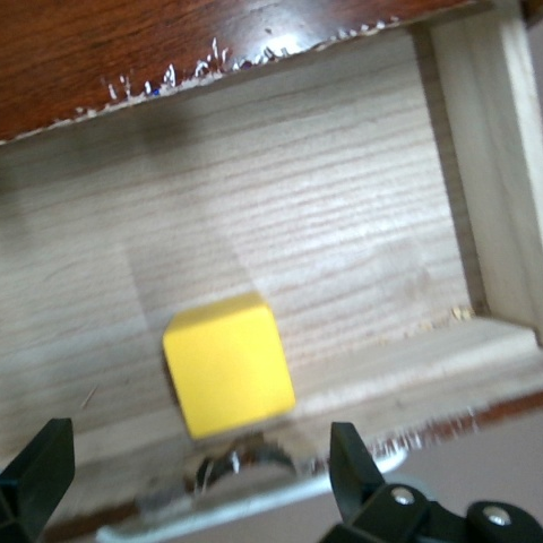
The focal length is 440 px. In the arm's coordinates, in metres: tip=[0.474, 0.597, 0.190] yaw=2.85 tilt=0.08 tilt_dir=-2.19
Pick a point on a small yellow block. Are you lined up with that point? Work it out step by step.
Small yellow block: at (223, 345)
Spot straight below the gripper: (207, 406)
Error right in the image ≈ 0.007 m
Error up in the image ≈ 0.027 m
Image right, in the arm's axes = (cos(yaw), sin(yaw)) = (cos(2.85), sin(2.85)) = (-0.958, 0.287)
Image up, in the arm's axes = (-sin(yaw), cos(yaw)) = (-0.287, -0.958)
Move = error right × image right + error up × image up = 0.007 × (-0.958, 0.287) + 0.027 × (-0.287, -0.958) = (-0.014, -0.024) m
Target = tip + move = (0.474, 0.597) + (-0.014, -0.024) = (0.460, 0.573) m
Distance to move = √((-0.014)² + (-0.024)²) = 0.028 m
Lined up (within 0.02 m)? 0.028 ≥ 0.02, so no
